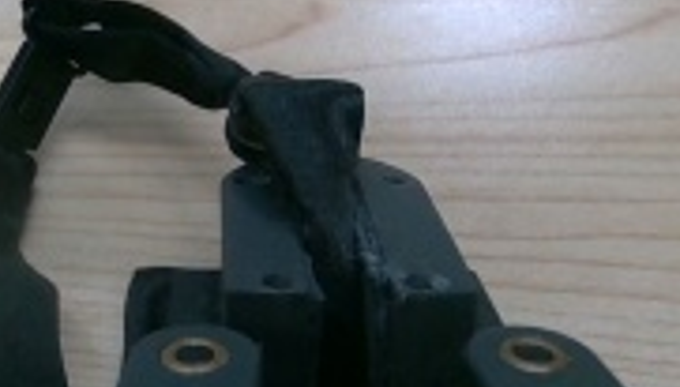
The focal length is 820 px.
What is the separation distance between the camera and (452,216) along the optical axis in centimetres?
13.3

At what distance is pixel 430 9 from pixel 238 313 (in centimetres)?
9.9

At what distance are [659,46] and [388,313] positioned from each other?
0.329ft

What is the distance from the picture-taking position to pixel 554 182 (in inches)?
5.37

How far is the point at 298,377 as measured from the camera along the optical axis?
78 mm

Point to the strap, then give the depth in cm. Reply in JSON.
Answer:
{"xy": [114, 46], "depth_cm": 12.9}

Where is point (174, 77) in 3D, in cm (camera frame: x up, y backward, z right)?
(1.9, -12.9, -2.7)

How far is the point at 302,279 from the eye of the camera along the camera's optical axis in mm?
79

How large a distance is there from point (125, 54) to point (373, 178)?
54mm

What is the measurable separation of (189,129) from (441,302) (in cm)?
7.2

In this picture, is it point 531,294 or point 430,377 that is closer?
point 430,377

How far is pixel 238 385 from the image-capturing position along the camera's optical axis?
6.7 centimetres

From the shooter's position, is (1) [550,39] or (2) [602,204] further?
(1) [550,39]

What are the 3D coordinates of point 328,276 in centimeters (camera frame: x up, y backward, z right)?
(-0.8, -8.5, -0.1)

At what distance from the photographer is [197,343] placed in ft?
0.24

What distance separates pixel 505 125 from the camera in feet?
0.47

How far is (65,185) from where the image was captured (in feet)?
0.43

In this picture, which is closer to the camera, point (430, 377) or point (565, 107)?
point (430, 377)
